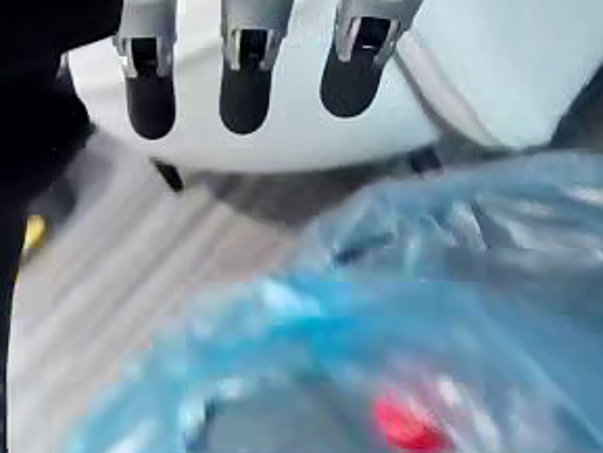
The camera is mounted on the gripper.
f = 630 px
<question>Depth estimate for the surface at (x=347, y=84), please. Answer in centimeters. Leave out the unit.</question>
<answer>16.2</answer>
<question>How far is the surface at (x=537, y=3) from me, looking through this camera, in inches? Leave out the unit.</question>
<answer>18.0</answer>
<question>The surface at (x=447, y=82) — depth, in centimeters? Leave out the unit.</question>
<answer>44.0</answer>
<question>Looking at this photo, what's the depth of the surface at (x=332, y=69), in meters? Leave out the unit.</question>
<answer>0.164</answer>
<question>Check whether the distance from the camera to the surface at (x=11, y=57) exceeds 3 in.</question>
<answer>No.</answer>
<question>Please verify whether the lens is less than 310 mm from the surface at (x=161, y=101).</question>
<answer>Yes.</answer>
